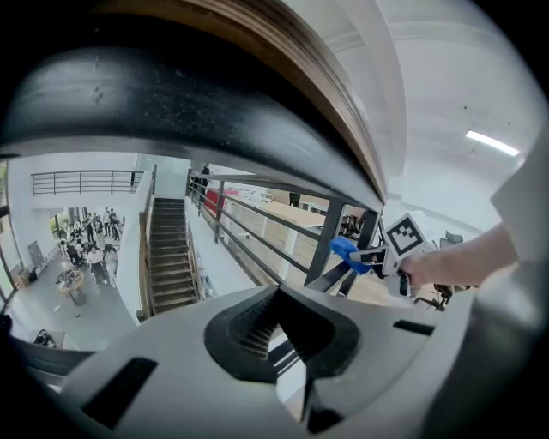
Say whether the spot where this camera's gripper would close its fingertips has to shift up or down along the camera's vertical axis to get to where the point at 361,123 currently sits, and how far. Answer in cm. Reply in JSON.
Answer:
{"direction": "up", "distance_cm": 18.7}

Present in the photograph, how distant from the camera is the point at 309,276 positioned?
1.938 feet

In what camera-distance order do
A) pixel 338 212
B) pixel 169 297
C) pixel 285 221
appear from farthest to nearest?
pixel 169 297 → pixel 285 221 → pixel 338 212

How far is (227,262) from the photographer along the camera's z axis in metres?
1.33

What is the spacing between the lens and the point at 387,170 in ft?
9.12

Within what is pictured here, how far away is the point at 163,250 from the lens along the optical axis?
3130mm

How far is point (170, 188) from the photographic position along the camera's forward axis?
5.32 m

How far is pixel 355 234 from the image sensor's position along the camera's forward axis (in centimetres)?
357.3

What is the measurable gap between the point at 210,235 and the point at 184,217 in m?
3.36

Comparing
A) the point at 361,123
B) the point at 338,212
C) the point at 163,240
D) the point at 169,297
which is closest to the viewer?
the point at 361,123

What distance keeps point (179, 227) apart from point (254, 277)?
14.167 ft

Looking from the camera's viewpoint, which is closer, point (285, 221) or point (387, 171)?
point (285, 221)

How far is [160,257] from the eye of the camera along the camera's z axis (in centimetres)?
297.8

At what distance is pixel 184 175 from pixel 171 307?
6023 mm

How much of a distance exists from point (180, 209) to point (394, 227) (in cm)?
569.1

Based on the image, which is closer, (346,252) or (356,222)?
(346,252)

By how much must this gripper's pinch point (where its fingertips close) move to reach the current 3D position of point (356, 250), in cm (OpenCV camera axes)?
(20.7, 2.9, 20.4)

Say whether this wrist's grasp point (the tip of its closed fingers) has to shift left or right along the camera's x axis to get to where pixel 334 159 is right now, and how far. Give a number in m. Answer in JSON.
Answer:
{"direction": "right", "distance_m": 0.058}

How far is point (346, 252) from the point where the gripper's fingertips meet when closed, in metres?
0.29

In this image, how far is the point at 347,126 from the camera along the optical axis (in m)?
0.13

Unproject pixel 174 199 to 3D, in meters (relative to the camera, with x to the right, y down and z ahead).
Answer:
(-4.146, -0.856, 4.397)

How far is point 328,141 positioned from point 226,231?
4.541 ft

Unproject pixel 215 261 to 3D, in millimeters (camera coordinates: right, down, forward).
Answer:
(-745, 505, 1445)

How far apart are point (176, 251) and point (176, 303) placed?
1.57 m

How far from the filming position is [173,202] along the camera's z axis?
14.077ft

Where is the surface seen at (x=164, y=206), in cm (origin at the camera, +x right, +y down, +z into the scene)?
(-426.5, -54.0, 396.5)

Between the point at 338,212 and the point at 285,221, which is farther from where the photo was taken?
the point at 285,221
